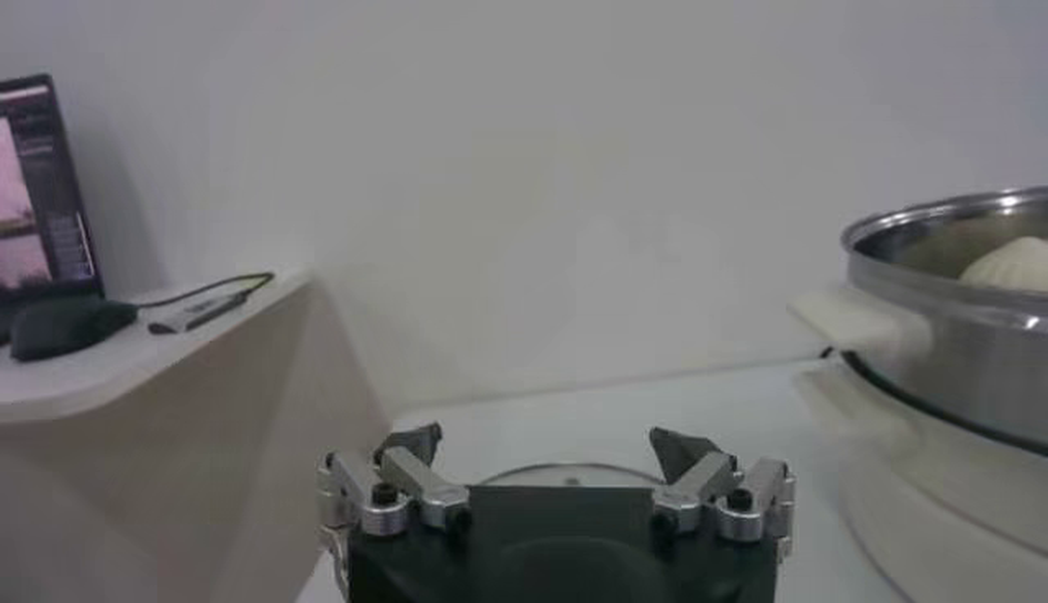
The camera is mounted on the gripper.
[request] Looking at this picture, how long is the cream-white oblong handle located at x=871, y=326 (millimeters)? Just the number.
[reply] 76
[request] camera to the cream-white oblong handle located at x=871, y=326 distance pls
(Unit: millimeters) Just the number.
[reply] 286
